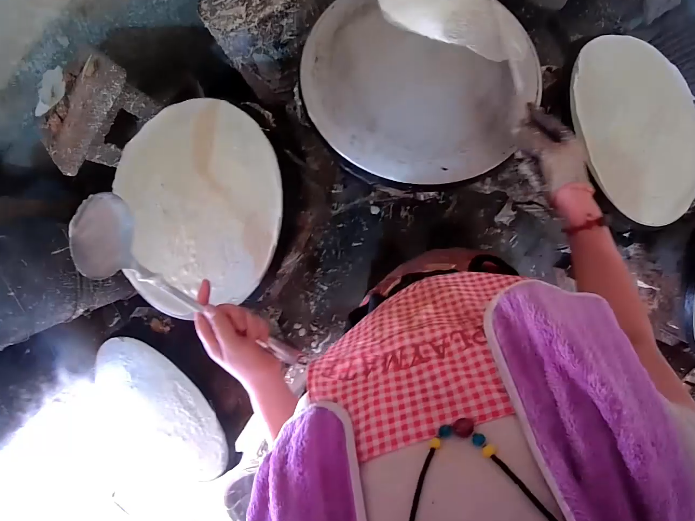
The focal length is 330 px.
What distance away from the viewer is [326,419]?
241 mm

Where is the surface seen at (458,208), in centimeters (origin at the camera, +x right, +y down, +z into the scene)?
(43.0, -20.0, 122.6)

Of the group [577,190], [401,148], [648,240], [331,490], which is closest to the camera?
[331,490]

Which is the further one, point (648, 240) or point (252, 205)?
point (648, 240)

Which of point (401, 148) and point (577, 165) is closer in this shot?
point (577, 165)

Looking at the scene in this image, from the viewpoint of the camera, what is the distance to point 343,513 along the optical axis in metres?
0.171

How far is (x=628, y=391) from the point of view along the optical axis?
14.0 cm

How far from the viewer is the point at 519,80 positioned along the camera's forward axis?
1.262 feet

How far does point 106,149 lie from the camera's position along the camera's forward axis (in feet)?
1.928

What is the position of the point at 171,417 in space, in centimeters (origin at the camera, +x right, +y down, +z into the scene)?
(-37.8, 32.8, 56.7)

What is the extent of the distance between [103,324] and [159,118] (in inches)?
38.81

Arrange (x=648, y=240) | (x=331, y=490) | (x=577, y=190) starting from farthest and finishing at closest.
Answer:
(x=648, y=240) > (x=577, y=190) > (x=331, y=490)

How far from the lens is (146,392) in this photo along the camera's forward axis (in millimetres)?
557

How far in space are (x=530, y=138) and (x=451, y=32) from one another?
0.212 meters

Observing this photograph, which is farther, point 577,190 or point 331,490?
point 577,190

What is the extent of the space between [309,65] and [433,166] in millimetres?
252

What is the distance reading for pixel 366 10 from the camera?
425 mm

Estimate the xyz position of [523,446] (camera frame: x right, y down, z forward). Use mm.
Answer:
(102, 117, 158)

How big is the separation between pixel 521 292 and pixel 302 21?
2.446 feet

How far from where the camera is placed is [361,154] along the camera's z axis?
0.466 meters

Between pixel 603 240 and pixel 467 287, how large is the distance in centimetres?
18.7

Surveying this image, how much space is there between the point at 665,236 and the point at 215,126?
1004 millimetres

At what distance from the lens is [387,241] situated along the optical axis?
131.2cm
